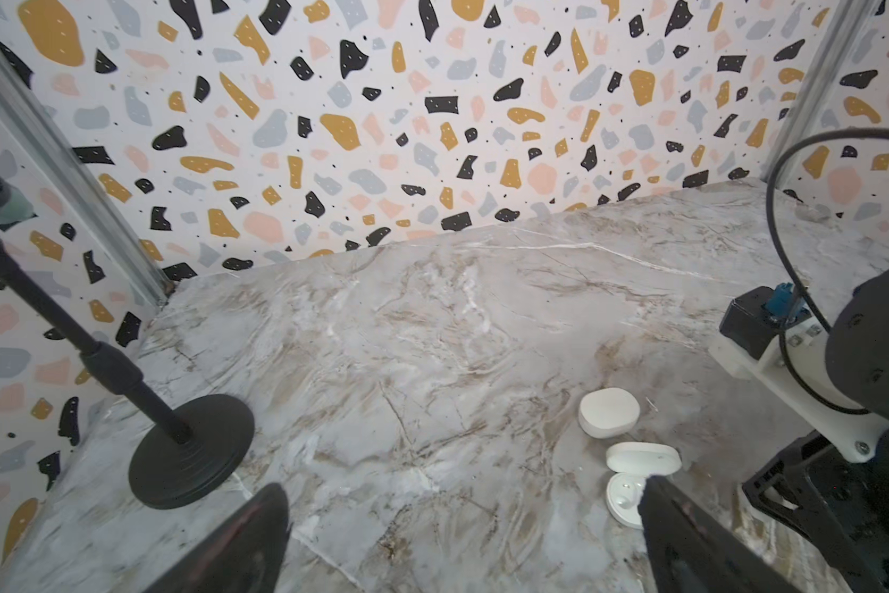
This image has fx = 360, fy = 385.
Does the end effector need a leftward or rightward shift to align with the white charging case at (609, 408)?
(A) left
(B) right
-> (B) right
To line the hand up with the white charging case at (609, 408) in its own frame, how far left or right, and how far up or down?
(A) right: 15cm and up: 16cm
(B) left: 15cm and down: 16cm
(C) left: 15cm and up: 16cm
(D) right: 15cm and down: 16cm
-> (D) right: 15cm and down: 16cm
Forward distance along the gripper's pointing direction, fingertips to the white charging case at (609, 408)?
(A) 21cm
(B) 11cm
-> (A) 21cm
